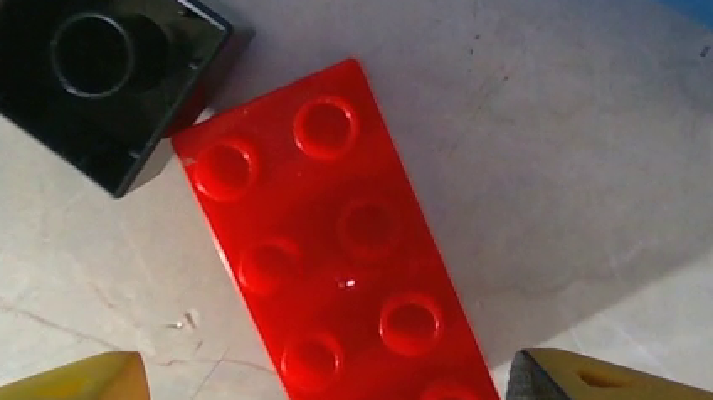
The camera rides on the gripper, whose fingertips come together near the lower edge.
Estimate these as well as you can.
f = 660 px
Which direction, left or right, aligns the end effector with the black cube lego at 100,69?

Left

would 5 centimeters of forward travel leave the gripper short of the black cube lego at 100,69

Nope

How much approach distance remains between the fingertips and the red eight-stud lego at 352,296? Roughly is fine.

0.01 meters

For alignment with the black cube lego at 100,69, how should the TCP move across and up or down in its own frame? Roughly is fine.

Left by 0.03 meters; up by 0.04 meters

